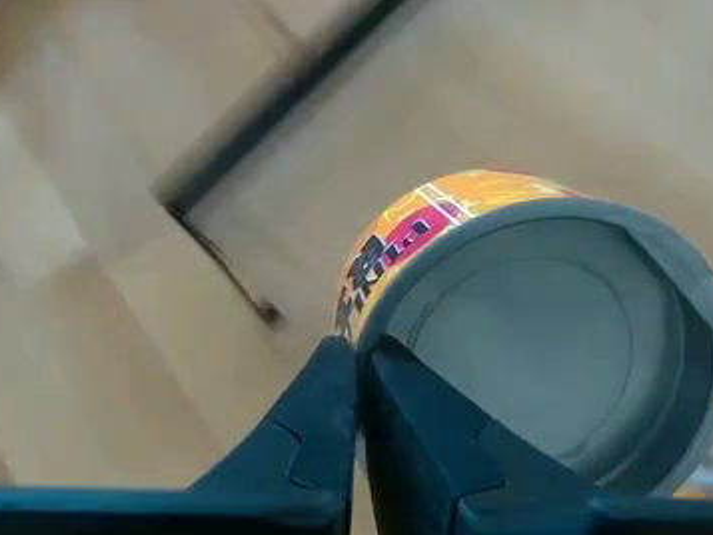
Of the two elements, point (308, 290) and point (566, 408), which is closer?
point (566, 408)

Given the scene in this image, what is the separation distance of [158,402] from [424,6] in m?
0.22

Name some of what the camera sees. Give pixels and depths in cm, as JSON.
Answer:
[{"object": "can", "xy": [550, 336], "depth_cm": 12.0}]

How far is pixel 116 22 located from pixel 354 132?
0.25 m

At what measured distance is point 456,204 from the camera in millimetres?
108

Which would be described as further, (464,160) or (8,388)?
(8,388)

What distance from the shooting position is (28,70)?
1.161ft

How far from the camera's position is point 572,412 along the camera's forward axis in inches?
4.87

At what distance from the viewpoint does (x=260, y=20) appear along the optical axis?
0.36m

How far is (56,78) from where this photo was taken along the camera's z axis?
1.157ft

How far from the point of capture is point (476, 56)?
19.1 cm

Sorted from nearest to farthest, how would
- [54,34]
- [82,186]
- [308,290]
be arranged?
[308,290] → [82,186] → [54,34]

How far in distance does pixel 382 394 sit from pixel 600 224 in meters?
0.05

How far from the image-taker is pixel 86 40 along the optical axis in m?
0.36

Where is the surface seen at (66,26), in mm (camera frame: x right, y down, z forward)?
(-170, -142, 361)

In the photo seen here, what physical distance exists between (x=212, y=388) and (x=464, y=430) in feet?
0.85

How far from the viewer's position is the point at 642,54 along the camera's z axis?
19.0 cm

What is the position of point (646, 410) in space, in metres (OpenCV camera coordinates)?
(0.053, 0.026, 0.124)
